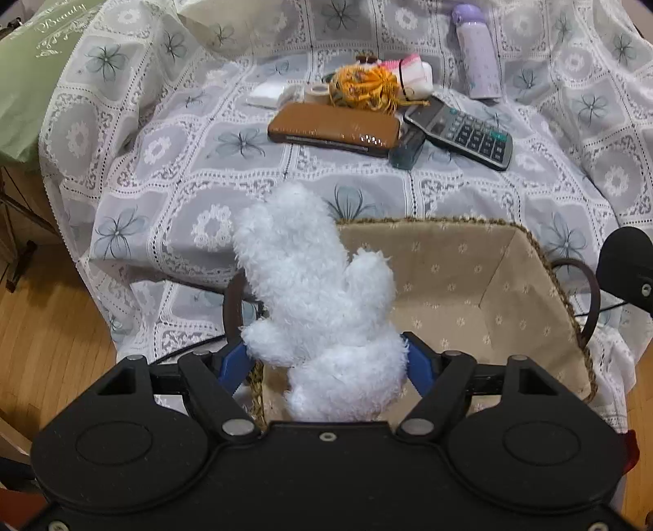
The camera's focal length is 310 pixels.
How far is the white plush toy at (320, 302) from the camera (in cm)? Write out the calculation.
True size ≈ 5.2 cm
Edge pixels: (268, 312), (395, 288)
Size in the image = √((395 − 268)² + (312 − 288)²) = 129 px
Depth = focal length × true size / size in the image = 310 × 5.2 / 129 = 12.5 cm
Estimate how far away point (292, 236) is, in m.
0.12
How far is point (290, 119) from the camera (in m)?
0.34
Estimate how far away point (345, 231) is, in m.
0.26
